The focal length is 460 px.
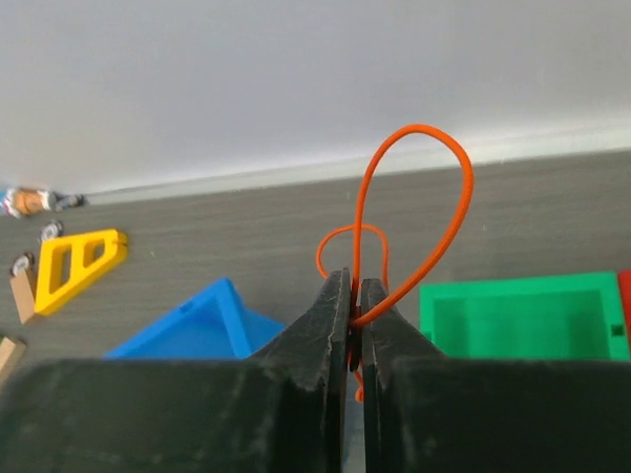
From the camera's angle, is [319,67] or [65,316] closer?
[319,67]

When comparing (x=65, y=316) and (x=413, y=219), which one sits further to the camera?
(x=65, y=316)

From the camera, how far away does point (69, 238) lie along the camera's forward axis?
58.8 centimetres

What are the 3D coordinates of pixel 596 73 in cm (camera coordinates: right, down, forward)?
(21.0, -12.2, 31.5)

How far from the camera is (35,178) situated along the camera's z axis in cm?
62.4

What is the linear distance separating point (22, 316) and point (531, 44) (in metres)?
0.615

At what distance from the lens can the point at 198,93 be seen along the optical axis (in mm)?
410

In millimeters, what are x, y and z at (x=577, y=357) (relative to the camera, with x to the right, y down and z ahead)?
(188, 87, 305)

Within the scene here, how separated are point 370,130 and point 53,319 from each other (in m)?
0.438

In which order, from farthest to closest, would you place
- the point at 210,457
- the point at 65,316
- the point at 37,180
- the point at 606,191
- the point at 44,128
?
the point at 37,180
the point at 65,316
the point at 44,128
the point at 606,191
the point at 210,457

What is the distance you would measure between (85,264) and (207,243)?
16.3cm

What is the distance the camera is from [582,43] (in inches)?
11.53

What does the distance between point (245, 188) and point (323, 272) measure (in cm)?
15.0

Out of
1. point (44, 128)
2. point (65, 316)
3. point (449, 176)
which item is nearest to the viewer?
point (449, 176)

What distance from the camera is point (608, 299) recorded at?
0.247m

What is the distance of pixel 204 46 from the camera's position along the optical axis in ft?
1.164

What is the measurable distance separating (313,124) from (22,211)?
0.457 meters

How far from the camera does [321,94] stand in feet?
1.268

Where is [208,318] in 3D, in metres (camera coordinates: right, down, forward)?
(-0.080, 0.062, 0.355)

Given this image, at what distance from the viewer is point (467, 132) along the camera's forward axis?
1.312ft

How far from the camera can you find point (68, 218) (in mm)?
635

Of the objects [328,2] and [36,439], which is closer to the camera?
[36,439]

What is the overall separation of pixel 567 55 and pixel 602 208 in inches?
4.86
